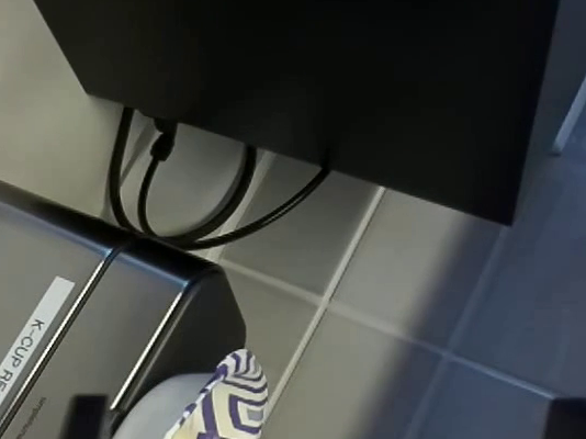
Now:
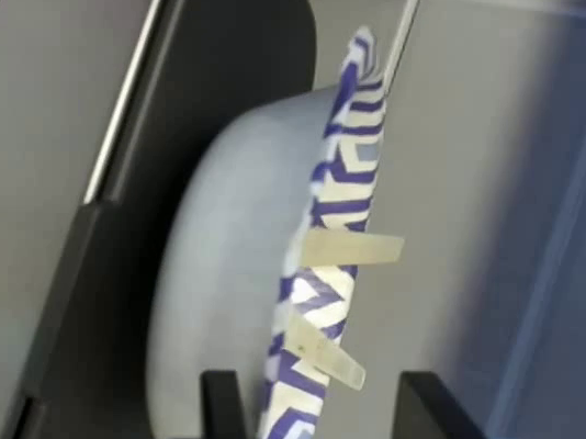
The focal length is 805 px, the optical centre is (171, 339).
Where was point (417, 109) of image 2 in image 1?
[313, 379]
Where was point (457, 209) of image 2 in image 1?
out of view
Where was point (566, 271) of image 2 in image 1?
out of view
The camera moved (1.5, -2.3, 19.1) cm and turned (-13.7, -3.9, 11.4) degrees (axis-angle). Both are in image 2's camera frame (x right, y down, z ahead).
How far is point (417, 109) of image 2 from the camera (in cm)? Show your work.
Same point in image 1: (313, 379)
Lens distortion: small
With the camera's turn undone = (313, 379) rotated by (13.7, 3.9, -11.4) degrees = (360, 149)
Shift in x = 360 - 417 = -57 px
Pixels from centre = 360 - 171 = 189 px
Depth = (focal length * move right - pixels from centre * move ahead) / shift = (805 * 1.5 - 189 * 19.1) / (-57) = (1207.5 - 3609.9) / (-57) = -2402.4 / (-57) = 42.1 cm
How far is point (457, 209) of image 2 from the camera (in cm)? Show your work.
Same point in image 1: out of view, so can't triangulate
Depth ~ 40.2 cm
